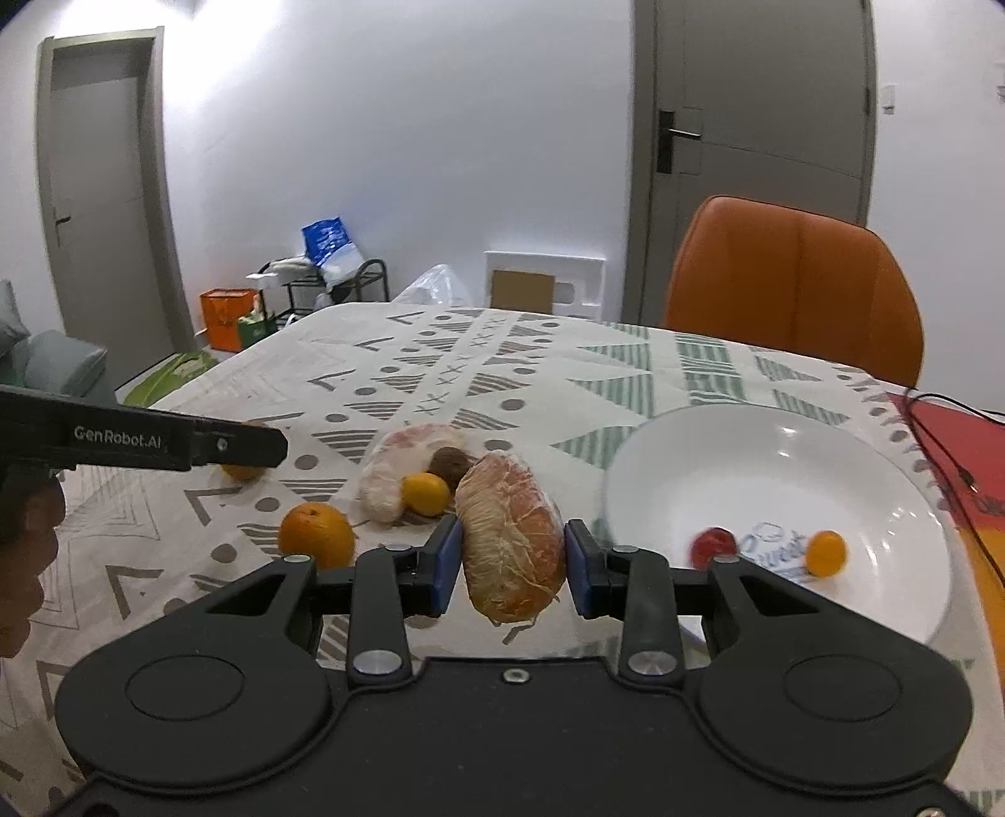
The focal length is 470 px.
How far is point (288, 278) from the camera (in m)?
1.88
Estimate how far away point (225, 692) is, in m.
0.04
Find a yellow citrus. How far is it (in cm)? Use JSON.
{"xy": [426, 494], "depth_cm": 25.9}
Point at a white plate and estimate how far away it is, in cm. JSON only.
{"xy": [786, 453], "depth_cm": 27.4}
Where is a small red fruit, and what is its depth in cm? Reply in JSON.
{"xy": [713, 544], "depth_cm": 21.1}
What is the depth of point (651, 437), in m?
0.27
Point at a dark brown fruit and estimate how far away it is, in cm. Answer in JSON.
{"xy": [450, 464], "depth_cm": 27.8}
